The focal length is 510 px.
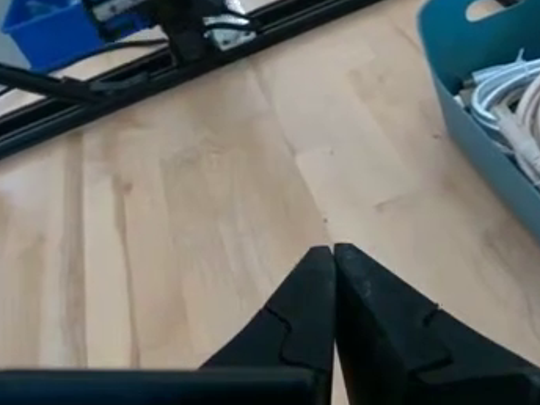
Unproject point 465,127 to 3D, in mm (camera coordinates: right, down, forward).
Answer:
(161, -62, 410)

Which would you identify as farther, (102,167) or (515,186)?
(102,167)

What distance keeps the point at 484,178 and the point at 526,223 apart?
2.51 inches

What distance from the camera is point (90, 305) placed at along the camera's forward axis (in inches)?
18.88

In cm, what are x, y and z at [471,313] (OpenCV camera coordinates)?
(14.8, 8.1, 37.2)

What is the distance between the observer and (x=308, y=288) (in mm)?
82

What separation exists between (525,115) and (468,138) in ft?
0.253

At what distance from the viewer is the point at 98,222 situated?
547 millimetres

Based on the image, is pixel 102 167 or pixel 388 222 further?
pixel 102 167

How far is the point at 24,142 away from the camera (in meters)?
0.670

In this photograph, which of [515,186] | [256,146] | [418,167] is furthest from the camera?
[256,146]

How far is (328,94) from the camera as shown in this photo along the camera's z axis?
0.570 meters

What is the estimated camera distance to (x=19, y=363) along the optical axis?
46.1 centimetres

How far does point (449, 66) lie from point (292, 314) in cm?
44.6

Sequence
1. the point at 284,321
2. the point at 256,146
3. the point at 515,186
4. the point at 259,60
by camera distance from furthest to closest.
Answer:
the point at 259,60 > the point at 256,146 > the point at 515,186 > the point at 284,321

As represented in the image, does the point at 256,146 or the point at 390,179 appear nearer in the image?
the point at 390,179

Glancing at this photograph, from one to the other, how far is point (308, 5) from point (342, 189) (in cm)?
32.9

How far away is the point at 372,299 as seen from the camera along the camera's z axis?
7.8cm

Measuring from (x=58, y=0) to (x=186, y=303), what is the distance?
2.354m

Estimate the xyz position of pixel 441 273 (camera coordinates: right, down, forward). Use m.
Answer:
(0.135, 0.056, 0.398)

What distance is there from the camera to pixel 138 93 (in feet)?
2.178

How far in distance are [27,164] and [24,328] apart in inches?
9.97

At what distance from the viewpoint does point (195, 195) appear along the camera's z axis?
0.530 meters
